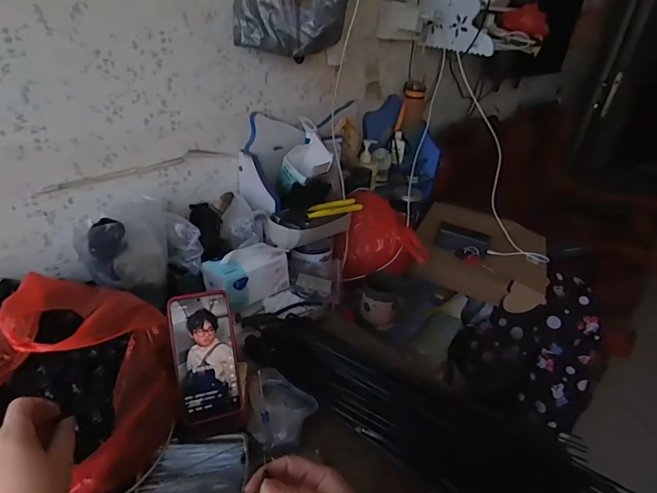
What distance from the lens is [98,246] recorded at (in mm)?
641

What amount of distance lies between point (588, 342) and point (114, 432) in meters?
1.19

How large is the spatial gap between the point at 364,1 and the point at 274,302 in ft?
2.74

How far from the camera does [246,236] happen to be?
86.5 centimetres

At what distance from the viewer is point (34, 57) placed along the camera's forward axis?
588 mm

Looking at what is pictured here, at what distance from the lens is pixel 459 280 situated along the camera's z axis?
40.77 inches

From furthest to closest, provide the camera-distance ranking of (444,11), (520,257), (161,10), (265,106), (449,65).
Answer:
1. (449,65)
2. (444,11)
3. (520,257)
4. (265,106)
5. (161,10)

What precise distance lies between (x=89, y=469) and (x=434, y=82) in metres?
1.28

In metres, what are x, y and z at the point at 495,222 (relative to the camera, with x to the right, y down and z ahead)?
(0.456, -0.065, 1.111)

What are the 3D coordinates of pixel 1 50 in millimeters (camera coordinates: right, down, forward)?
(-449, -269, 559)

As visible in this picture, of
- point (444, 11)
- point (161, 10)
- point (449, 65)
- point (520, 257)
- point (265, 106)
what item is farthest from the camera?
point (449, 65)

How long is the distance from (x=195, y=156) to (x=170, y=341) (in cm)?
44.8

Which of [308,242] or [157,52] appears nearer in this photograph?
[157,52]

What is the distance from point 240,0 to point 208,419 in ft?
2.31

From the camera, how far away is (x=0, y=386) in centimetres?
45.5

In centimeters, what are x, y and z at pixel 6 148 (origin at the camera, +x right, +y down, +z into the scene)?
(-48.1, -14.7, 60.9)

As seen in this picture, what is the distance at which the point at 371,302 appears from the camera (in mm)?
862

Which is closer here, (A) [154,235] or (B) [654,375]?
(A) [154,235]

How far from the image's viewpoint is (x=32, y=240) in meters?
0.69

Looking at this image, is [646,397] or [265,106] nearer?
[265,106]

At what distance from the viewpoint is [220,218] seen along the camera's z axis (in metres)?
0.85

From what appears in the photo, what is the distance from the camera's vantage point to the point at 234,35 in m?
0.76

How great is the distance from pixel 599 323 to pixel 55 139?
1.34 metres
